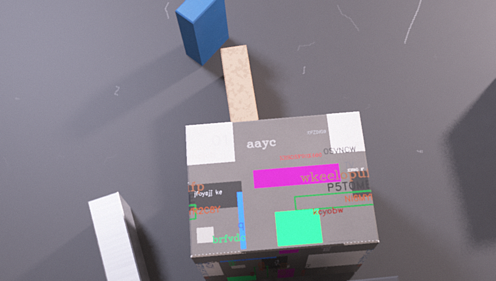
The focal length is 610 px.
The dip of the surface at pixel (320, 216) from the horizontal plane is 0°.
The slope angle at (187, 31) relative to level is 90°.
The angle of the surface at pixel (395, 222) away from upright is 90°.
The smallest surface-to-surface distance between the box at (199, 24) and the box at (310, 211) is 8.0 centimeters.
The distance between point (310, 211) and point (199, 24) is 14.8 centimeters.
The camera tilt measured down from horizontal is 68°.
